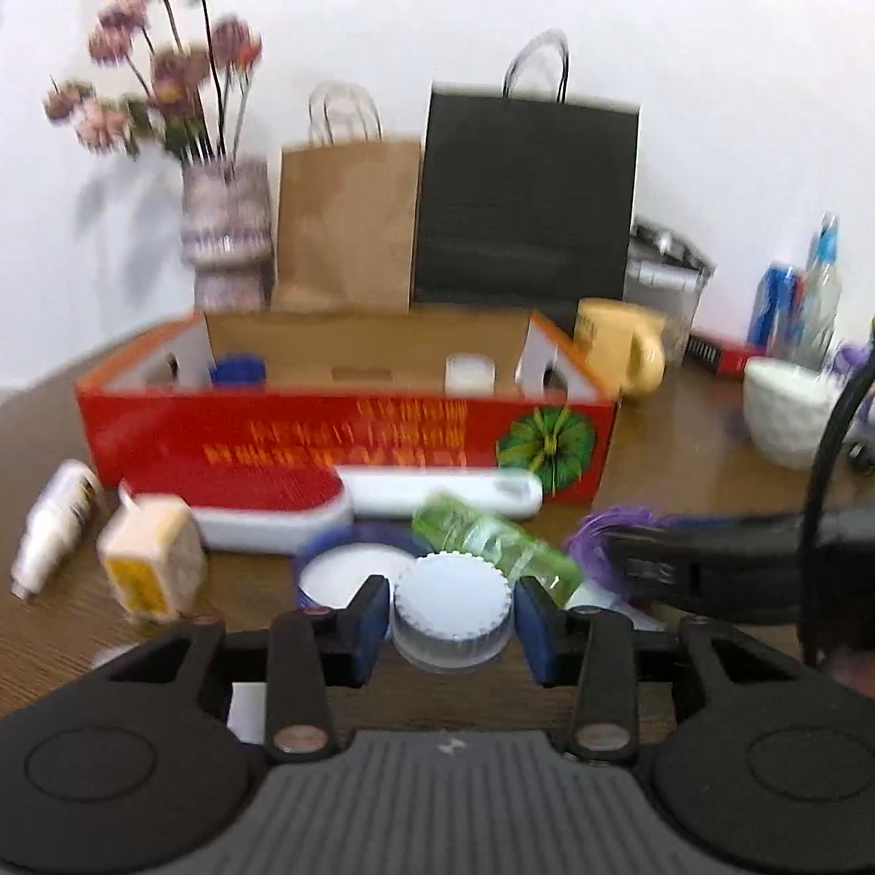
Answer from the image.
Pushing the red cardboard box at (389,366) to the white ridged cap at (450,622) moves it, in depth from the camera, closer
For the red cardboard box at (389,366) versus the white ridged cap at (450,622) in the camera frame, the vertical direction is up.
